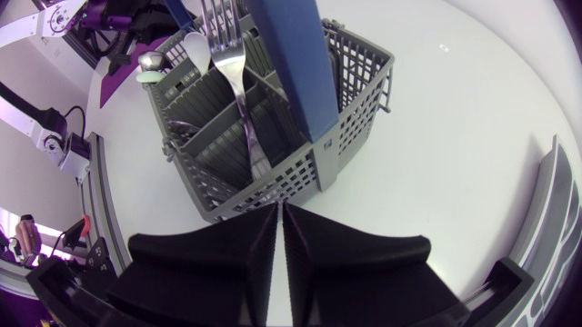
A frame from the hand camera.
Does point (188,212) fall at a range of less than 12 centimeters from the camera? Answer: No
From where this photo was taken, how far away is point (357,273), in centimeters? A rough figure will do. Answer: Approx. 4 centimeters
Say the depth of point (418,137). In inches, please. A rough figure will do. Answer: Approx. 8 inches
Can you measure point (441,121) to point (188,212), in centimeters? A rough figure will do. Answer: Approx. 34 centimeters
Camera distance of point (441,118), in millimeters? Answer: Approx. 202 millimeters
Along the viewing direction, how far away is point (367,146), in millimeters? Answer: Approx. 213 millimeters
